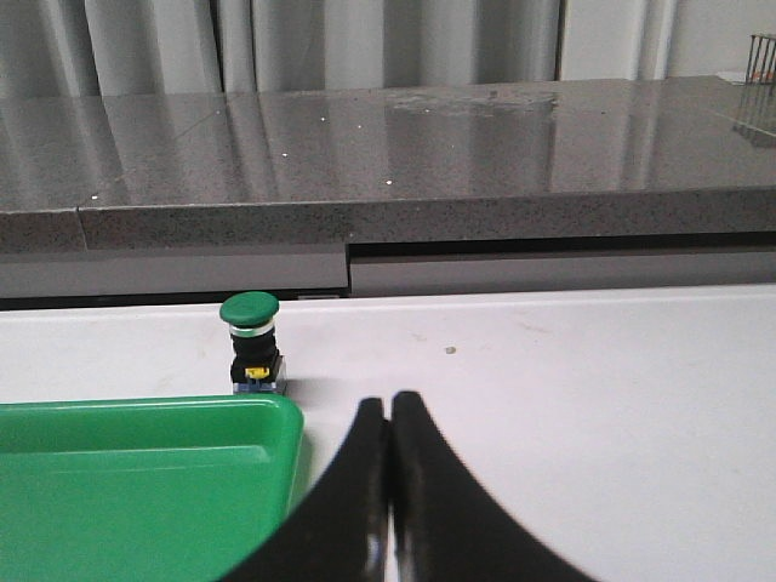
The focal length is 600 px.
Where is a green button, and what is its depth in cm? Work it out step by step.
Location: (246, 309)
Opposite edges: (221, 309), (278, 309)
Apparent size = 278 - 221 = 57 px
Actual size: about 3.7 cm
Depth = focal length * actual size / apparent size = 600 * 3.7 / 57 = 38.9 cm
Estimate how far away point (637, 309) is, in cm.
52.8
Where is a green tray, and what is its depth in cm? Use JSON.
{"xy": [165, 490], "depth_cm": 35.6}
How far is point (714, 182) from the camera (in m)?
0.52
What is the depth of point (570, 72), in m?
1.06
